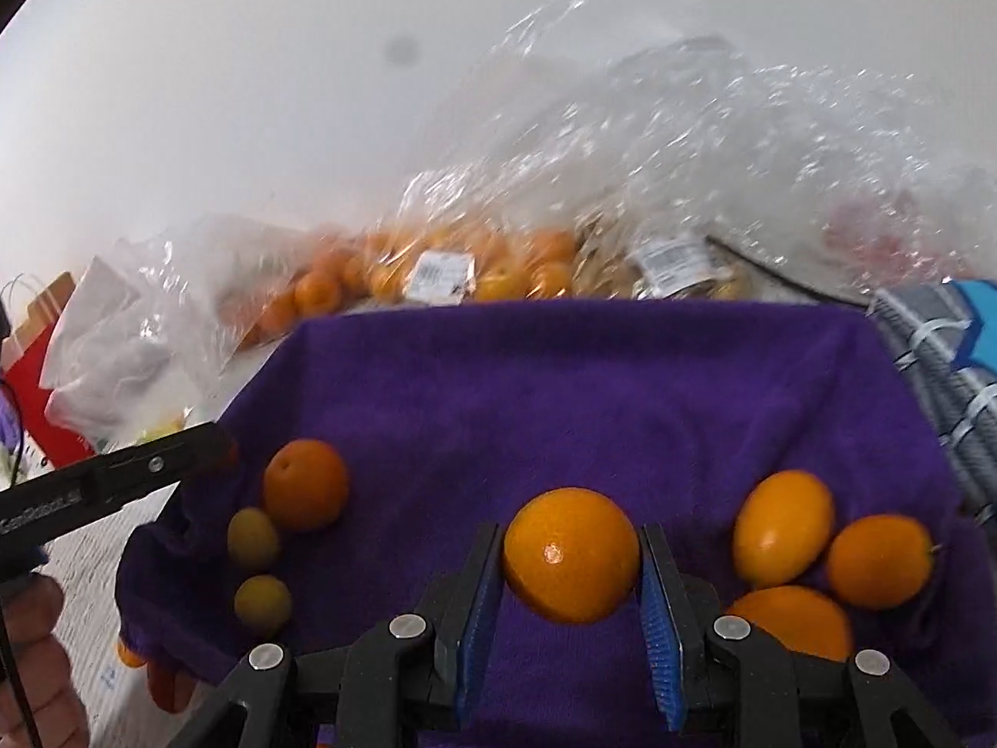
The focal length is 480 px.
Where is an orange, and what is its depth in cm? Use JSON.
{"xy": [570, 547], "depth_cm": 9.8}
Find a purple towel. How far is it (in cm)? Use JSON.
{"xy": [464, 412], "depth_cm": 23.1}
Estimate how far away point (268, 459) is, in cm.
22.0
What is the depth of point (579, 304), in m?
0.234
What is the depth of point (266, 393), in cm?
22.9
